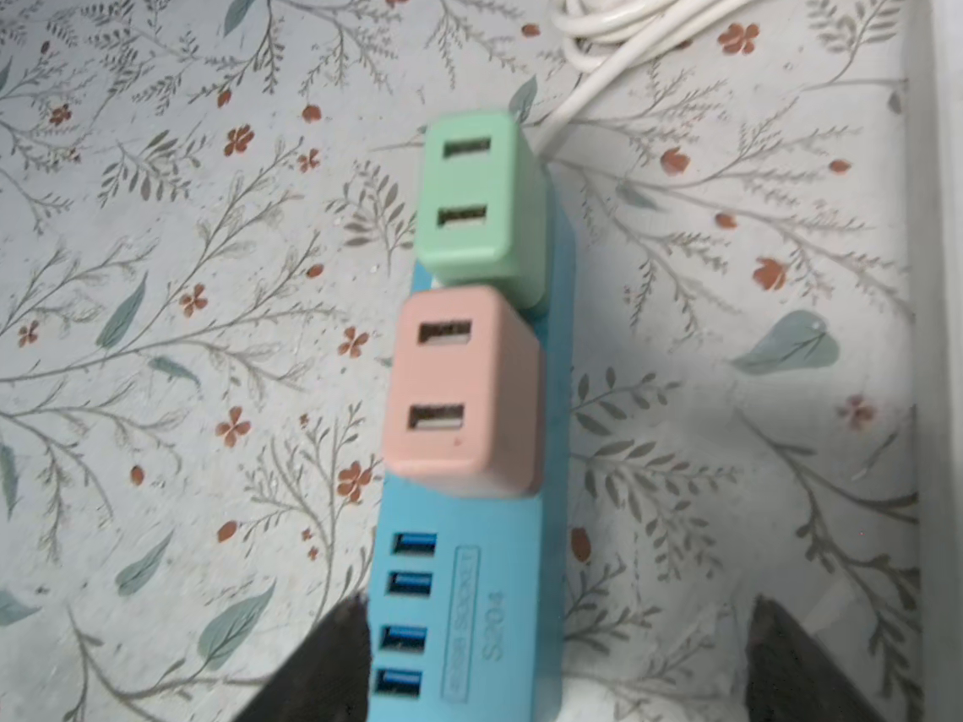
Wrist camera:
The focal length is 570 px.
Question: Determine the left-right offset of the pink plug @ (462, 393) from the fingertips. Give it in m.
Answer: 0.019m left, more or less.

Question: Is the blue power strip @ (505, 708) to the gripper's left or to its right?
Answer: It's left for the blue power strip @ (505, 708).

Question: Looking at the wrist camera feed, what's the up/down separation between the pink plug @ (462, 393) and the gripper's pointing line? Give it in m.
Answer: Jog 0.017m up.

Question: In gripper-forward terms, how far away is the blue power strip @ (505, 708) from the tips? Give it in m.
Answer: 0.022m.

